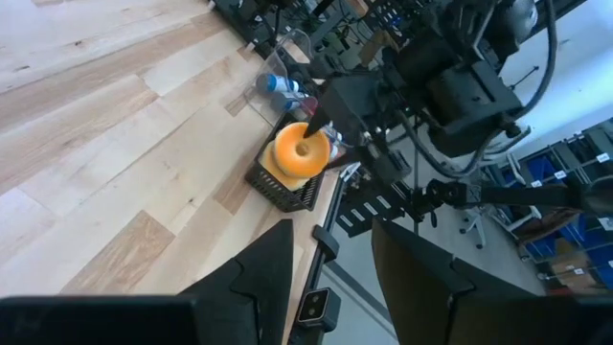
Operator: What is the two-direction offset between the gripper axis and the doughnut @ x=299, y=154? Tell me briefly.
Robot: You'd move 2.4 cm left and 6.4 cm down.
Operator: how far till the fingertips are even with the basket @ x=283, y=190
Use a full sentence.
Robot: The axial distance from the jaws to the basket @ x=283, y=190 is 30.9 cm.
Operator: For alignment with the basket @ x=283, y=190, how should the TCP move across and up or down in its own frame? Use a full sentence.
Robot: It's 4.7 cm left and 11.4 cm down in the gripper's frame.
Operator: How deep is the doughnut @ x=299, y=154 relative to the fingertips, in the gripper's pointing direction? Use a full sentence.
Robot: Measured along the approach axis, the fingertips are short of the doughnut @ x=299, y=154 by 31.8 cm.
